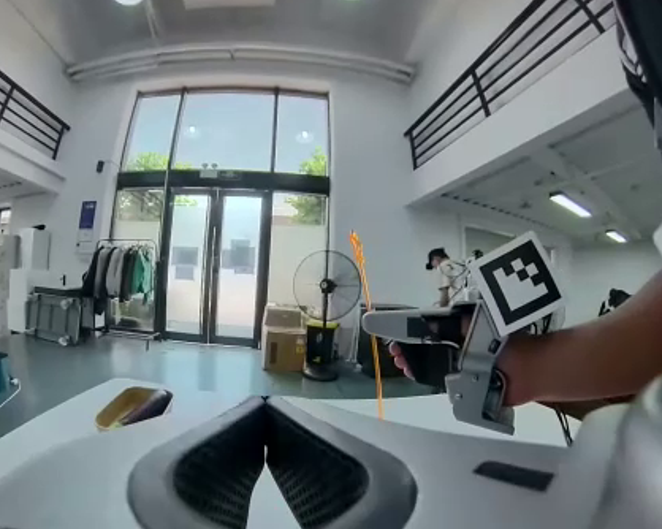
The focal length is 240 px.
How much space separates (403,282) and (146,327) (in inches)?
167.96

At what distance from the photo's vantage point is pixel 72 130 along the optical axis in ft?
7.895

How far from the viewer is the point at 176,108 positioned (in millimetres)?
3359

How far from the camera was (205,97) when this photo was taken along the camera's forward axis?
3.533 m

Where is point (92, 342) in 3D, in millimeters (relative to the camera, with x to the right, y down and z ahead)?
(-3273, 1108, 2166)

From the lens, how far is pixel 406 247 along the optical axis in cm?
401.3

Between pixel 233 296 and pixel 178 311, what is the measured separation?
935 mm

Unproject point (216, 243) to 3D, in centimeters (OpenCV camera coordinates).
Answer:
(-175.7, -35.7, 340.8)

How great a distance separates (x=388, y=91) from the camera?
421.4 centimetres

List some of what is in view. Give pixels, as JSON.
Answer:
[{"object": "yellow dish", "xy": [130, 407]}, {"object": "star stick", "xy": [360, 263]}]

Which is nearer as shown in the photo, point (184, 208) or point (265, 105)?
point (184, 208)

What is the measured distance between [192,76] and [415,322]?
5116mm

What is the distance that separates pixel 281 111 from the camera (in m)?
3.886

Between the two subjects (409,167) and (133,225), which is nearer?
(133,225)

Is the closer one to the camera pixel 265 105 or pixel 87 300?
pixel 87 300

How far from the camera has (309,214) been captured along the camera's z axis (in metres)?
3.892

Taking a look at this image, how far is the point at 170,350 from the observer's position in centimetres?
265.7

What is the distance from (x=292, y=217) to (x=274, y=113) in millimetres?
1993
